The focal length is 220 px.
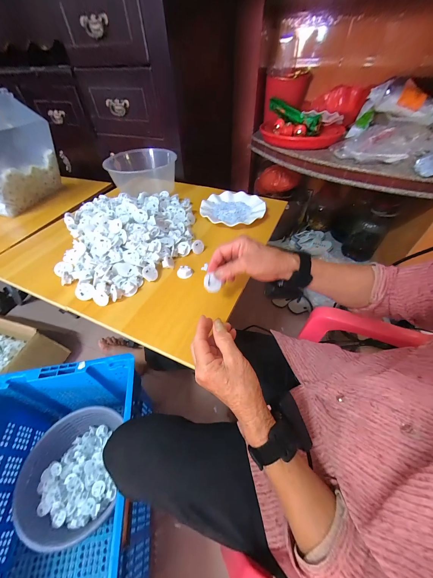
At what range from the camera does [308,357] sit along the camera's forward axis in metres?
0.448

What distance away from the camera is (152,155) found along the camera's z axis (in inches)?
31.76

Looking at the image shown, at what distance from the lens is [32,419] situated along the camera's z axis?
67.6cm

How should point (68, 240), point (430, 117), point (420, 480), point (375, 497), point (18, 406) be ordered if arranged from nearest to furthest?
1. point (420, 480)
2. point (375, 497)
3. point (68, 240)
4. point (18, 406)
5. point (430, 117)

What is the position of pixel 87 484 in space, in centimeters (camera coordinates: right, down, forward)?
(-35.7, 53.9, 60.0)

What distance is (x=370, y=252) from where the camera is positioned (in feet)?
3.767

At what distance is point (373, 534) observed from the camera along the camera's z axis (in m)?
0.197

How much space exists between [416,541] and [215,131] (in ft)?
4.663

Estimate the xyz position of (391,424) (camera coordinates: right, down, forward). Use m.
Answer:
(0.204, 0.157, 0.253)

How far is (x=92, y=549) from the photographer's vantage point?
1.854 ft

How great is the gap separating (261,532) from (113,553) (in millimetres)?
270

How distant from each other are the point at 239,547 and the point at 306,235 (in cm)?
126.7

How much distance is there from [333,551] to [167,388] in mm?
703

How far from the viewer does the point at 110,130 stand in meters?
0.831

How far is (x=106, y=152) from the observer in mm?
964

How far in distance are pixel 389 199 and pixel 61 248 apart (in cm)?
137.0

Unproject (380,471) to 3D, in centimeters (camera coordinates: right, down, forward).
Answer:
(17.9, 20.0, 23.8)

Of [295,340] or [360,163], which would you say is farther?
[360,163]

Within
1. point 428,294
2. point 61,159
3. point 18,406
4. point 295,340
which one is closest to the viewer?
point 428,294

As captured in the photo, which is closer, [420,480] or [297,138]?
[420,480]

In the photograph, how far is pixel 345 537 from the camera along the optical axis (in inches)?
8.90

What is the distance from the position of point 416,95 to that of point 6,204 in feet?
4.650
